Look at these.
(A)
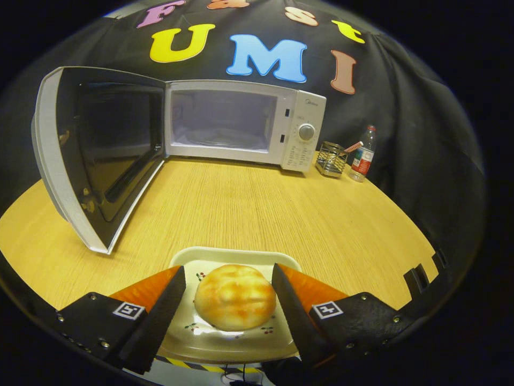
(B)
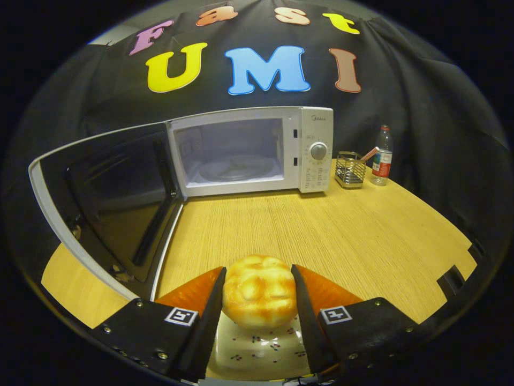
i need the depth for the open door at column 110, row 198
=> ~0.144 m
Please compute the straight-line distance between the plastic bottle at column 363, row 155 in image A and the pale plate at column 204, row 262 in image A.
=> ~0.557 m
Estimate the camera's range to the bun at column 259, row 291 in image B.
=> ~0.100 m
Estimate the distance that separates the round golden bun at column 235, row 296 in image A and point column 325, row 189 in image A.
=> ~0.378 m
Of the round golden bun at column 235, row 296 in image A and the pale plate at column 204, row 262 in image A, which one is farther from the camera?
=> the pale plate
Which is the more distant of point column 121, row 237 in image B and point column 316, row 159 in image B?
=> point column 316, row 159 in image B
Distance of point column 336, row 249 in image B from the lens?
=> ~0.262 m
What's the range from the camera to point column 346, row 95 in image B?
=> ~0.582 m
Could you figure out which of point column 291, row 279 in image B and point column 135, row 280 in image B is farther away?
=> point column 135, row 280 in image B
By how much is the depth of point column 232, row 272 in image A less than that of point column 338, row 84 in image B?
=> 0.427 m
